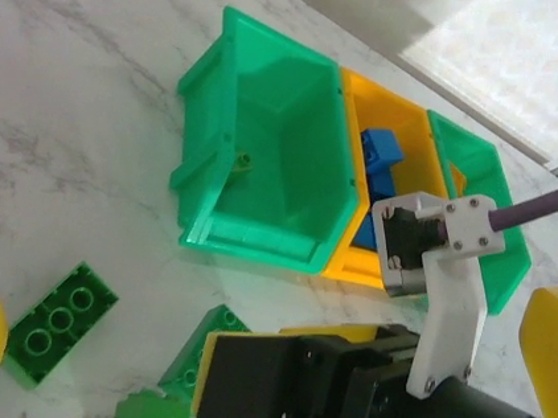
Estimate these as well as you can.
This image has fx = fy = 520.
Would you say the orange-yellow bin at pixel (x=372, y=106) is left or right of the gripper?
right
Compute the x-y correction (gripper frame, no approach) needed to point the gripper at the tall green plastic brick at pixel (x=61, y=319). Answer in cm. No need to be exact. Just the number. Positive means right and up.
(-11, -15)
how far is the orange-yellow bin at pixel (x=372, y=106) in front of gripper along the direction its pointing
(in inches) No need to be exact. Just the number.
15
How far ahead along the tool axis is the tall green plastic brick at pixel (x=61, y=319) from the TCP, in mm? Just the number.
131
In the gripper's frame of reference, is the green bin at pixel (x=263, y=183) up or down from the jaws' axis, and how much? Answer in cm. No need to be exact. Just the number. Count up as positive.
-17
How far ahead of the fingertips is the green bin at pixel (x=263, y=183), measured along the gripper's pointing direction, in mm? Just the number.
306
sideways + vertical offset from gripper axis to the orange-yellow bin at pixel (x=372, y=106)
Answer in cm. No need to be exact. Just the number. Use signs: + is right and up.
(10, -13)
